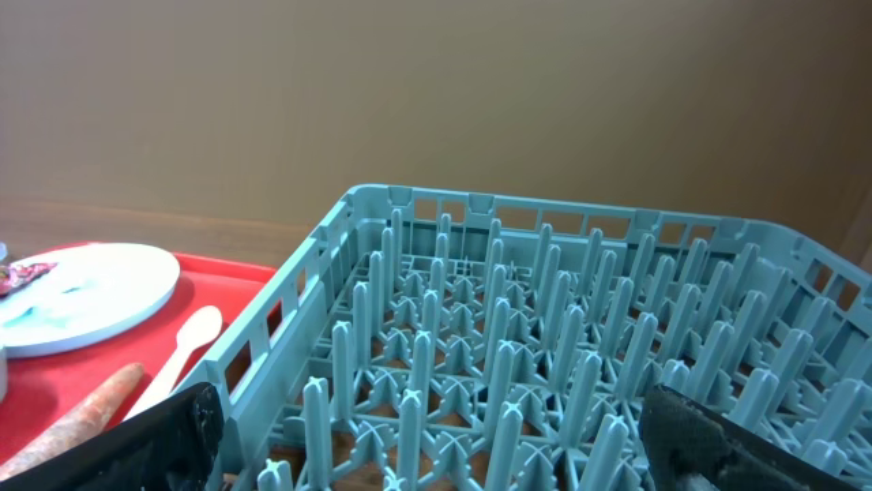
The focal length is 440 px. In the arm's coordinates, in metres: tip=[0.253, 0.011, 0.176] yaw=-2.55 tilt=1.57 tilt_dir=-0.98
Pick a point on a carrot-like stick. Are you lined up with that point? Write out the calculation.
Carrot-like stick: pixel (79, 424)
Where the gripper would land if lowered straight down: below the image
Offset right in the image ~ -0.212 m
Offset up in the image ~ 0.131 m
Image right, in the arm's axes = (cos(yaw), sin(yaw)) = (cos(-2.55), sin(-2.55)) = (-0.830, -0.558)
Image up, in the arm's axes = (-sin(yaw), cos(yaw)) = (0.558, -0.830)
Move = offset right * image right + offset up * image up = -0.212 * (-0.830, -0.558) + 0.131 * (0.558, -0.830) = (0.249, 0.010) m
Goal = tip + move = (0.253, 0.011) + (0.249, 0.010) = (0.502, 0.021) m
Distance to move = sqrt(0.249**2 + 0.010**2) = 0.249 m
Lined up (within 0.02 m)? 0.249 >= 0.02, so no
